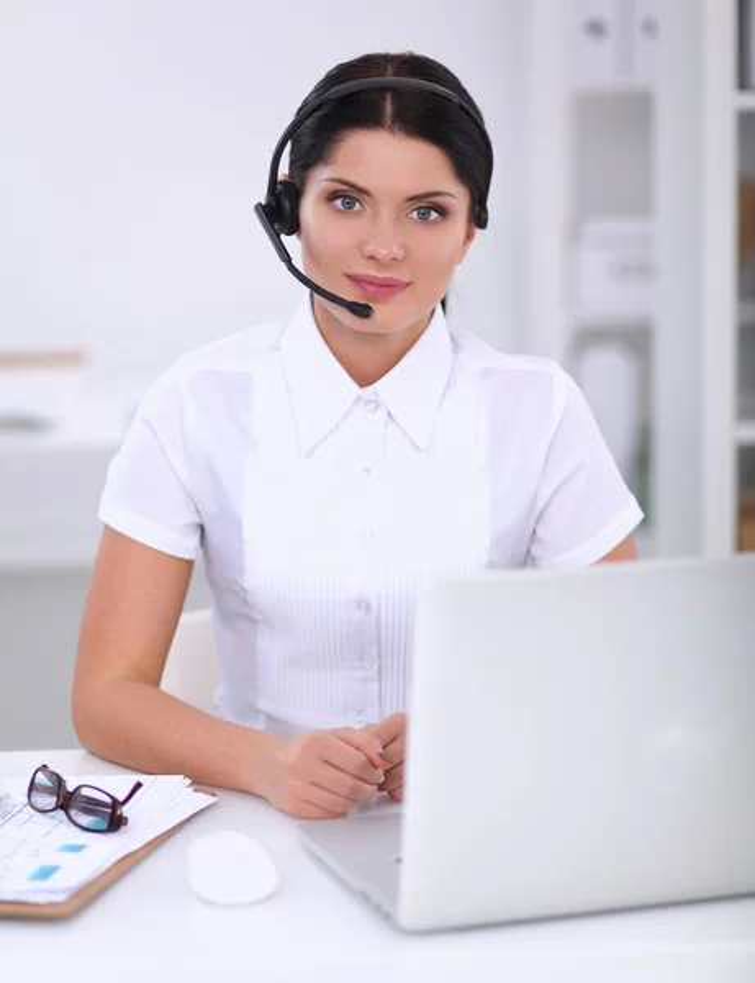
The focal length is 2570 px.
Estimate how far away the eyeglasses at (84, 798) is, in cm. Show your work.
Edge pixels: (29, 779), (135, 795)
Actual span ≈ 6.3 cm
Apparent span = √((135 − 29)² + (795 − 779)²) = 107 px
Depth = focal length × actual span / apparent span = 2570 × 6.3 / 107 = 151.3 cm
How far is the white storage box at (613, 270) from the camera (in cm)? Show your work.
Edge pixels: (613, 218), (613, 323)
Actual span ≈ 14.9 cm
Apparent span = 323 − 218 = 105 px
Depth = focal length × actual span / apparent span = 2570 × 14.9 / 105 = 364.7 cm
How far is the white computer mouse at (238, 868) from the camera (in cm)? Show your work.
Edge pixels: (187, 873), (278, 873)
Actual span ≈ 5.0 cm
Apparent span = 278 − 187 = 91 px
Depth = focal length × actual span / apparent span = 2570 × 5.0 / 91 = 141.2 cm
